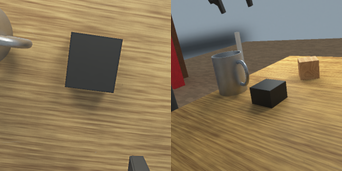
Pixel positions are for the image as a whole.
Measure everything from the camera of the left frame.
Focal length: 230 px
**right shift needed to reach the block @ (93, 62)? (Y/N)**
Y

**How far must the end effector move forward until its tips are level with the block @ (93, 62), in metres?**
0.185

